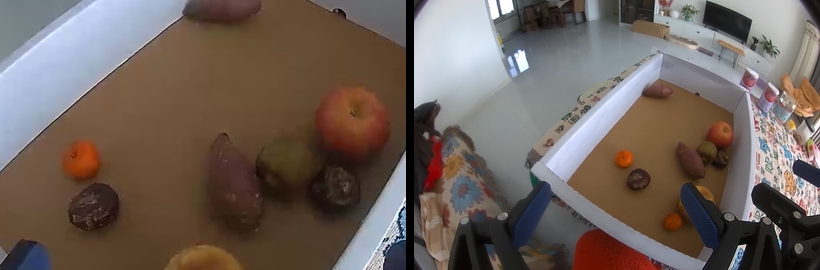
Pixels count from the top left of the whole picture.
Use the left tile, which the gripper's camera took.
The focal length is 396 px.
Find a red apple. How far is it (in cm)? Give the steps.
Location: (353, 125)
Endpoints: (352, 86), (352, 162)
Apparent size = 162 − 86 = 76 px
Physical size ≈ 6.1 cm
Depth = focal length × physical size / apparent size = 396 × 6.1 / 76 = 31.8 cm
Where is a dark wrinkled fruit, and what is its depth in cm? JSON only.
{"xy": [334, 188], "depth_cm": 28.8}
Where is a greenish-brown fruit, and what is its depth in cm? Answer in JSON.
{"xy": [289, 162], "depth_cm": 28.9}
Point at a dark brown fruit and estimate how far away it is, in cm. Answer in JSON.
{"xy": [93, 206], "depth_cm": 28.6}
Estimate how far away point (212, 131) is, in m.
0.351
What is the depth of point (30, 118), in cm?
33.2
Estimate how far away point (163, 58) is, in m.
0.406
